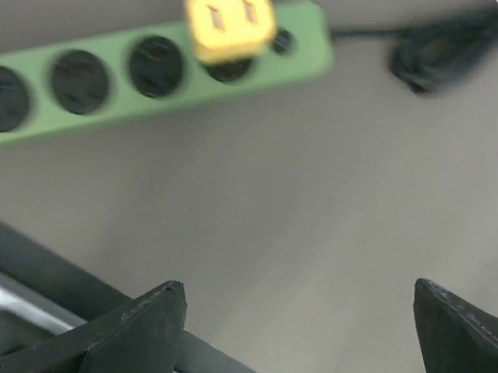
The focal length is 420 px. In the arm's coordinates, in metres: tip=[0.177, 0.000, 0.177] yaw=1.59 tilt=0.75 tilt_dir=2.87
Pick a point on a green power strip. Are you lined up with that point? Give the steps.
Green power strip: at (307, 58)
Spot straight below the gripper: (243, 227)
Offset right in the picture ≈ 0.041 m
Offset up in the picture ≈ 0.113 m
Picture right, in the arm's axes = (cos(yaw), sin(yaw)) = (cos(1.59), sin(1.59)) = (-0.019, 1.000)
Picture up, in the arm's axes = (-sin(yaw), cos(yaw)) = (-1.000, -0.019)
Move = offset right × picture right + offset up × picture up = 0.041 × (-0.019, 1.000) + 0.113 × (-1.000, -0.019) = (-0.114, 0.039) m
Target = tip + move = (0.177, 0.000) + (-0.114, 0.039) = (0.063, 0.039) m
Length of the move = √((-0.114)² + 0.039²) = 0.120 m
Lined up (within 0.02 m)? 0.120 ≥ 0.02, so no
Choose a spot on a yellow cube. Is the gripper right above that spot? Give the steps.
Yellow cube: at (231, 21)
Spot straight below the gripper: (243, 227)
Offset right in the picture ≈ -0.012 m
Offset up in the picture ≈ 0.117 m
Picture right, in the arm's axes = (cos(yaw), sin(yaw)) = (cos(1.59), sin(1.59)) = (-0.019, 1.000)
Picture up, in the arm's axes = (-sin(yaw), cos(yaw)) = (-1.000, -0.019)
Move = offset right × picture right + offset up × picture up = -0.012 × (-0.019, 1.000) + 0.117 × (-1.000, -0.019) = (-0.117, -0.014) m
Target = tip + move = (0.177, 0.000) + (-0.117, -0.014) = (0.060, -0.014) m
Length of the move = √((-0.117)² + (-0.014)²) = 0.118 m
Lined up (within 0.02 m)? 0.118 ≥ 0.02, so no
